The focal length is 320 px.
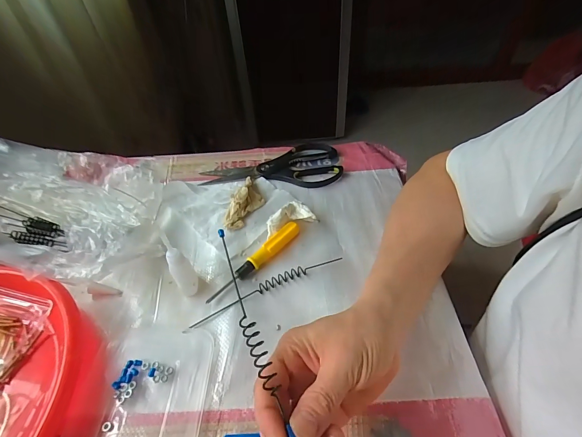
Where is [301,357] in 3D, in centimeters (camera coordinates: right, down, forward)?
(0.8, 10.3, 23.4)

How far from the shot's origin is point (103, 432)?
27.4 cm

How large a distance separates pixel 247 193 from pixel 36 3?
861 mm

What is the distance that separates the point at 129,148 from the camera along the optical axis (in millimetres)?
1303

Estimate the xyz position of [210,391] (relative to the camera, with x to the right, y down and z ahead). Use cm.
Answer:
(-7.5, 16.1, 29.6)

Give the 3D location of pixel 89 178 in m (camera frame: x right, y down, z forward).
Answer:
(-0.321, -0.063, 0.505)

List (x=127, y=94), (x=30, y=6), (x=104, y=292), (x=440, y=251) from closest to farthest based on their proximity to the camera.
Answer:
(x=440, y=251) → (x=104, y=292) → (x=30, y=6) → (x=127, y=94)

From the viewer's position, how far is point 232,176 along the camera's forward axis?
504 mm

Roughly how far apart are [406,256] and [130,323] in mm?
300

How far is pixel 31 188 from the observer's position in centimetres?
44.9

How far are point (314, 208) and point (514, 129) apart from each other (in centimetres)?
24.1

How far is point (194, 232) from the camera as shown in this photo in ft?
1.414

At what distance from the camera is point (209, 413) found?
0.283 metres

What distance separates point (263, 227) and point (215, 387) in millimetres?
197

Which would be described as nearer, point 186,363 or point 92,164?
point 186,363

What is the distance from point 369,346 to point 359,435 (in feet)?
0.318

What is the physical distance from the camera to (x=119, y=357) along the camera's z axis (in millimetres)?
318

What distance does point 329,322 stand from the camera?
24.6 cm

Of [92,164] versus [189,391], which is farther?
[92,164]

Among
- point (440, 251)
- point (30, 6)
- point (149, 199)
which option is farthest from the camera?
point (30, 6)

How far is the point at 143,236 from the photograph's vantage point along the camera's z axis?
0.429 metres

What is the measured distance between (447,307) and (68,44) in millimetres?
1148
